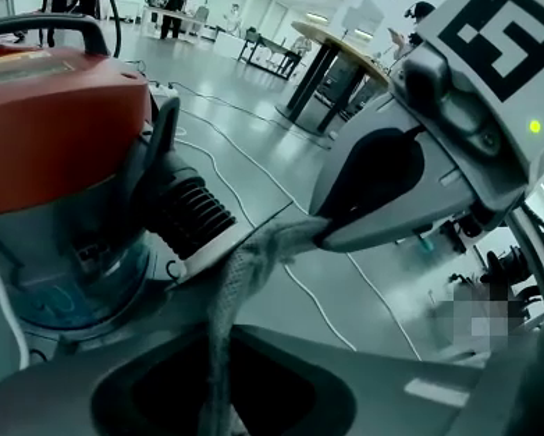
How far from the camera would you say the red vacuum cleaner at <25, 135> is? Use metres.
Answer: About 0.073 metres from the camera.
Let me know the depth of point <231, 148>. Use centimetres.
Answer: Around 101.6 centimetres.
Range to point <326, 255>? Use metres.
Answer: Around 0.850 metres.
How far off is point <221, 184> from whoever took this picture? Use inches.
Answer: I'd estimate 31.4 inches.
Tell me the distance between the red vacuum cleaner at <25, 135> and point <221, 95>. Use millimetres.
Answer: They're about 1733 millimetres apart.
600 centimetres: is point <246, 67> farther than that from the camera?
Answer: No.
